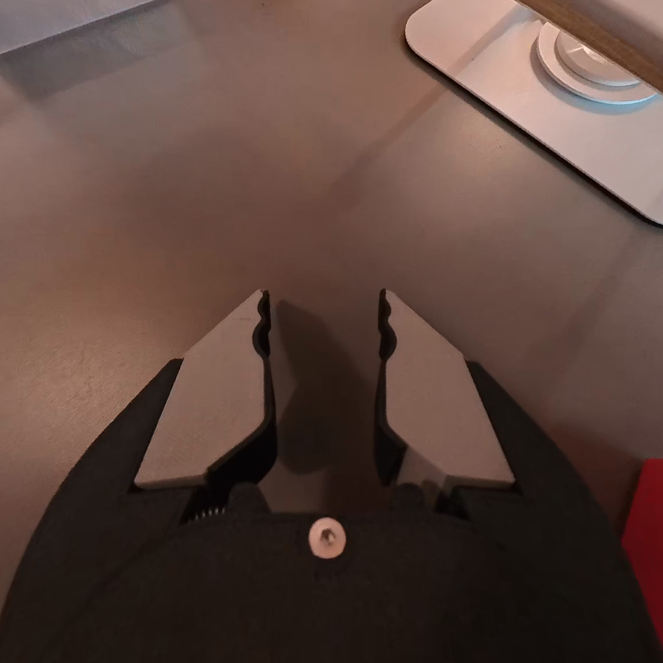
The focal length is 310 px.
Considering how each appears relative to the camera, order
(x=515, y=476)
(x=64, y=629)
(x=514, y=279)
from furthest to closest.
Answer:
(x=514, y=279)
(x=515, y=476)
(x=64, y=629)

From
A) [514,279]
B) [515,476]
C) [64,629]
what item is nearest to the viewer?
[64,629]

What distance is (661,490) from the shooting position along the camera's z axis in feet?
0.425

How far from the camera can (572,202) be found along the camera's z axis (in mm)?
183

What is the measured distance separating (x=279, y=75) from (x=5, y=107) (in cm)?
17.1

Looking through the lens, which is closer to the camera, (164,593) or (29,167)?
(164,593)

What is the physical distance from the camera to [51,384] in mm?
147

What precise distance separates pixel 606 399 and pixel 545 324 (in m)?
0.044

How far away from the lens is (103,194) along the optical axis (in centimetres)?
17.4

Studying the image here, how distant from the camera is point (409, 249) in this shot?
172 mm

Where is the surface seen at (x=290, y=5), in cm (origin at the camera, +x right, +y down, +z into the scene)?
(-3.0, -23.6, 21.8)

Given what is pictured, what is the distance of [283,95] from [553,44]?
0.180 m

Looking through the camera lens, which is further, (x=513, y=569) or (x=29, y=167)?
(x=29, y=167)

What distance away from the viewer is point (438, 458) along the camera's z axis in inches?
2.66

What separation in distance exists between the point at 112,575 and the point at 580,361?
0.634 ft

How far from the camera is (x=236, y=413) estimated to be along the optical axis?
7.6cm

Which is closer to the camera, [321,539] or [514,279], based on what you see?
[321,539]

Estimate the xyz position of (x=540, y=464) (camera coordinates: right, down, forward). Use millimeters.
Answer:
(43, 27, 67)

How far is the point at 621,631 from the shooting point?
46 mm

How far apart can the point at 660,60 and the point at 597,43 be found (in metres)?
0.022

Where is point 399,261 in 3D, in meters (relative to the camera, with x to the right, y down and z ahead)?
(0.037, -0.039, 0.170)

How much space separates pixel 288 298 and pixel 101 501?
0.117 m

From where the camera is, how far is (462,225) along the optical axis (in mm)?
177
